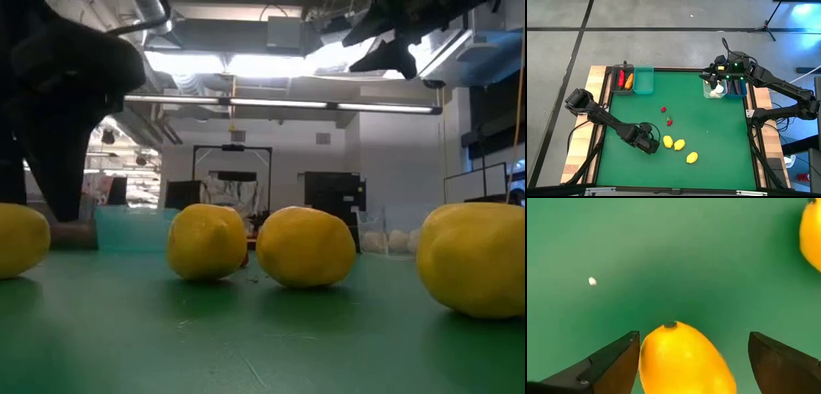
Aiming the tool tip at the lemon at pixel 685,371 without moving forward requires 2 millimeters left and 9 millimeters down.
